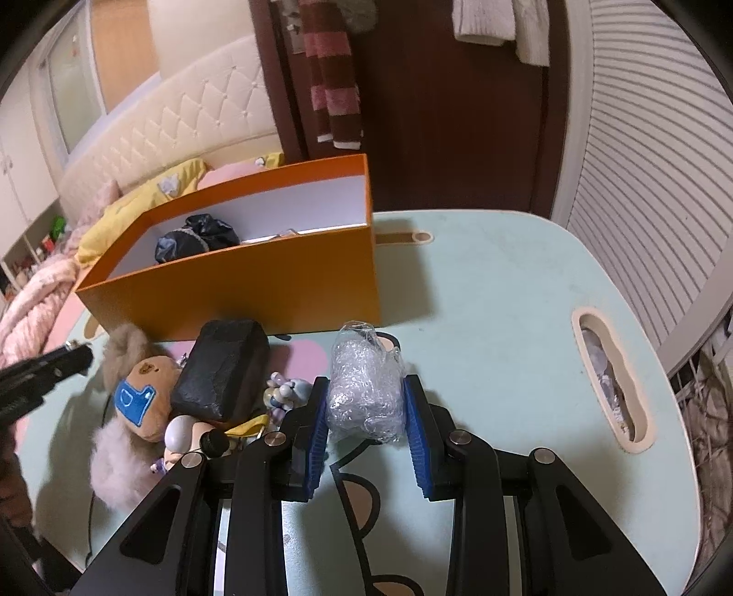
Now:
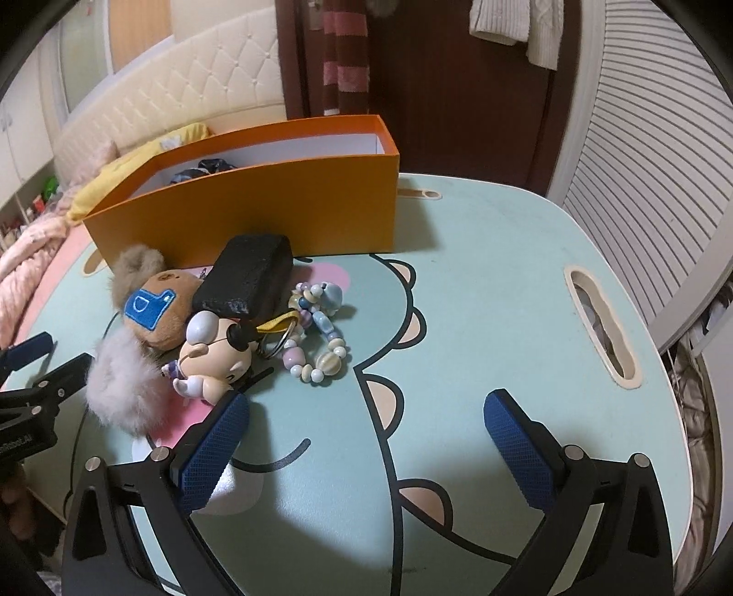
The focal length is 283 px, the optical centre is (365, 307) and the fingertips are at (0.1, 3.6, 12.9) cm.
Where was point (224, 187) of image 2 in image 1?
[200, 269]
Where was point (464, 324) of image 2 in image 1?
[458, 400]
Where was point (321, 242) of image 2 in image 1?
[301, 318]
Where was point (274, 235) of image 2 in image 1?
[246, 322]
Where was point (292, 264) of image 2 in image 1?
[268, 347]
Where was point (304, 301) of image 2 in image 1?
[275, 401]
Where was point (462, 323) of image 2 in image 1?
[456, 399]
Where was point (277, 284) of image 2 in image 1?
[253, 373]
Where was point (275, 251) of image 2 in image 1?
[244, 345]
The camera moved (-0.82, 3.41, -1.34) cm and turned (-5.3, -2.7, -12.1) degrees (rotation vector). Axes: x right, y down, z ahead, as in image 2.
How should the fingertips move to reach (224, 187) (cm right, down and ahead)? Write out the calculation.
Same point in image 1: (200, 269)
Lens distortion: too large to triangulate
Depth by eye ≈ 14.2 cm
Right of the camera ≈ -8.4 cm
Down from the camera ≈ -7.2 cm
From the fingertips = (right, down, depth) - fingertips = (-8.4, -7.2, 14.2) - (0.1, 3.6, 12.9) = (-8.5, -10.8, 1.3) cm
Between the fingers? no
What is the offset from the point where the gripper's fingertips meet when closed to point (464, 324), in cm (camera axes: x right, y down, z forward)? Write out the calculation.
Same point in image 1: (458, 400)
Lens distortion: too large to triangulate
Depth by eye ≈ 14.9 cm
Right of the camera ≈ 5.5 cm
Down from the camera ≈ 0.9 cm
From the fingertips = (right, down, depth) - fingertips = (5.5, 0.9, 14.9) - (0.1, 3.6, 12.9) = (5.4, -2.7, 2.0) cm
Between the fingers? no
